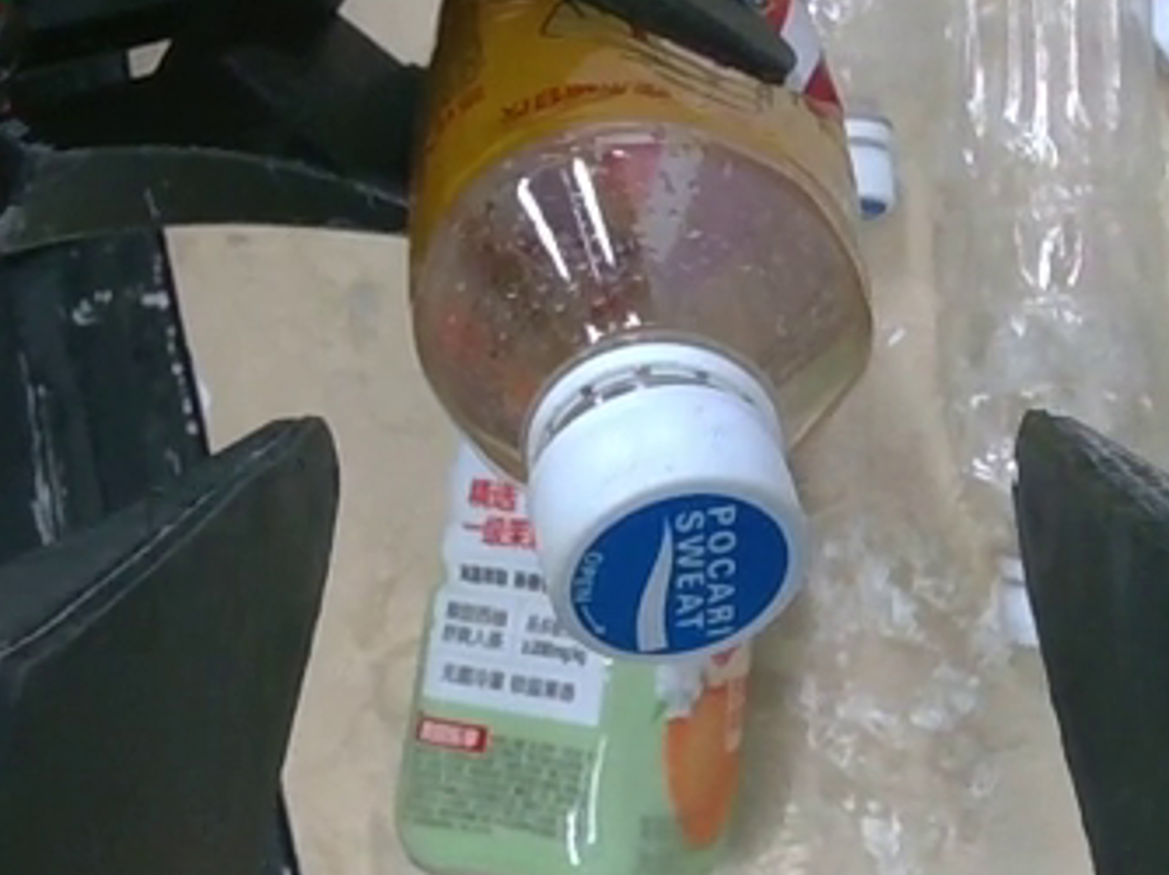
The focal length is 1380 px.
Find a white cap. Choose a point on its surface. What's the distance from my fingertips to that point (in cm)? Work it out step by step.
Where the fingertips would meet: at (669, 449), depth ≈ 14.9 cm
White cap: at (666, 509), depth ≈ 14.6 cm
Ahead = object depth − fingertip depth = 14.6 − 14.9 = -0.3 cm
Right of the fingertips ≈ 0.0 cm
Down from the fingertips ≈ 0.6 cm
Distance = √(ahead² + right² + down²) = √((-0.3)² + 0.0² + 0.6²) = 0.7 cm
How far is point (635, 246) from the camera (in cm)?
17.3
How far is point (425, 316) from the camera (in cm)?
18.7
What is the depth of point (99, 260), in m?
0.511
